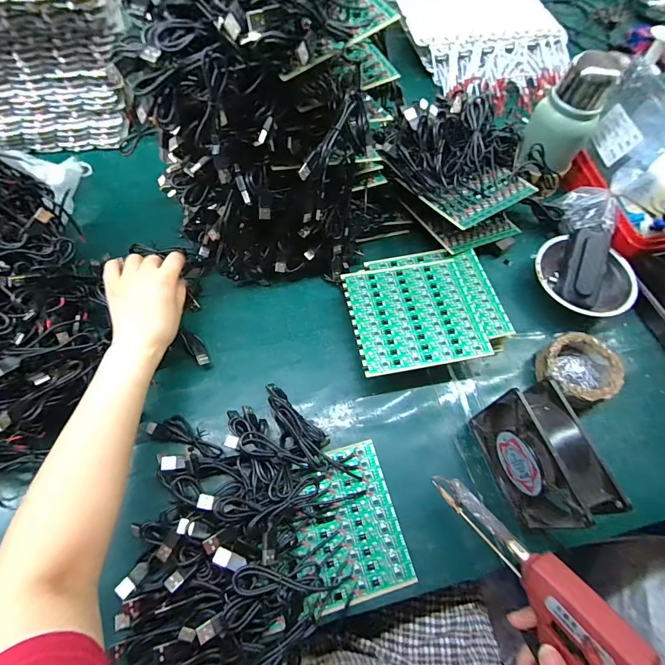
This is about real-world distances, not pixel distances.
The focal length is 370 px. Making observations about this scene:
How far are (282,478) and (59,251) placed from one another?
375 mm

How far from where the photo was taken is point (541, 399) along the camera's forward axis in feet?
1.159

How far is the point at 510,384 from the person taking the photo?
475 mm

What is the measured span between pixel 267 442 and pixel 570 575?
27.8cm

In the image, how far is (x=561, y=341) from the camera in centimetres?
46.1

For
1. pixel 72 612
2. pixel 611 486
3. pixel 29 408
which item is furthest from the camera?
pixel 29 408

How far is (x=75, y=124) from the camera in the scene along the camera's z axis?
60.5cm

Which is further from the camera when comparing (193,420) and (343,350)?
(343,350)

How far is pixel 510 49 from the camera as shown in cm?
72.9

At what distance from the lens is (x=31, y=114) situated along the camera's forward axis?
0.580 m

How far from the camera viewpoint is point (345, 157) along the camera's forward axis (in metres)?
0.446

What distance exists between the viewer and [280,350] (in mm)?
483

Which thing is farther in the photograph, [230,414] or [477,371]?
[477,371]

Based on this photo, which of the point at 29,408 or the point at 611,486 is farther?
the point at 29,408

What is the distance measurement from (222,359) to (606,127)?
0.633 metres

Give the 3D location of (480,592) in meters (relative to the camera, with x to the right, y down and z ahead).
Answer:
(0.200, 0.350, 0.505)

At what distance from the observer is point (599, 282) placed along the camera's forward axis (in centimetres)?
50.2

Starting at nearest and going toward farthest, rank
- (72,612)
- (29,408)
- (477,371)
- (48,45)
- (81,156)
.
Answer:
(72,612)
(29,408)
(477,371)
(48,45)
(81,156)

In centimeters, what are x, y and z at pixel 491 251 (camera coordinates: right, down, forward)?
(23.6, -12.1, 55.6)

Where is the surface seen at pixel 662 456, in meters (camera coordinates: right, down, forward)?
(0.395, 0.149, 0.448)

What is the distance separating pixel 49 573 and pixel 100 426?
113 millimetres

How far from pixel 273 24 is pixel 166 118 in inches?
4.78

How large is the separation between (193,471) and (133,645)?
14.6cm
